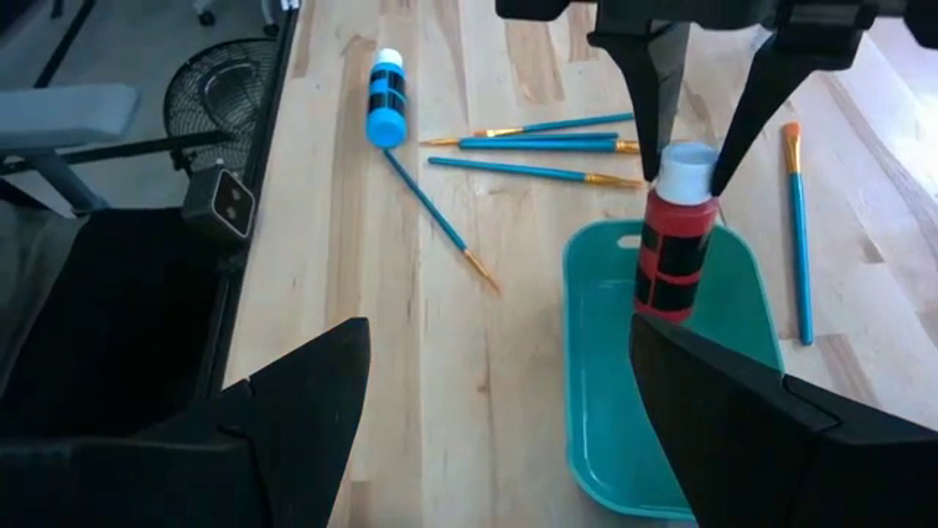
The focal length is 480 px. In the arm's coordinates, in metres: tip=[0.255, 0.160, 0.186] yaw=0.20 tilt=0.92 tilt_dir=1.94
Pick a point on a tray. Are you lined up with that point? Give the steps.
Tray: pixel (601, 396)
Spot straight below the gripper: (556, 464)
Offset right in the image ≈ 0.030 m
Offset up in the image ≈ 0.038 m
Image right, in the arm's axes = (cos(yaw), sin(yaw)) = (cos(0.20), sin(0.20)) = (0.980, 0.199)
Image up, in the arm's axes = (-sin(yaw), cos(yaw)) = (-0.199, 0.980)
Move = offset right * image right + offset up * image up = 0.030 * (0.980, 0.199) + 0.038 * (-0.199, 0.980) = (0.022, 0.043) m
Goal = tip + move = (0.255, 0.160) + (0.022, 0.043) = (0.277, 0.203) m
Length of the move = sqrt(0.022^2 + 0.043^2) = 0.048 m
Lined up (within 0.02 m)? 0.048 >= 0.02, so no
